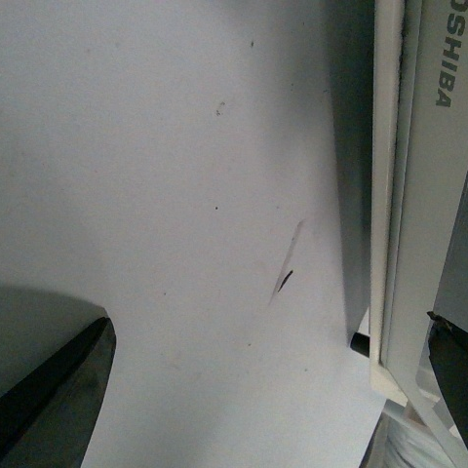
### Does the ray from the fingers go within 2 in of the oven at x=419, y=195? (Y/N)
N.

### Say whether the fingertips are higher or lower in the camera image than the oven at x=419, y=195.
Lower.

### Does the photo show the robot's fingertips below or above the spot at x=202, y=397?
Above.

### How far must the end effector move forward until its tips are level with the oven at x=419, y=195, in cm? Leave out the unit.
7.5

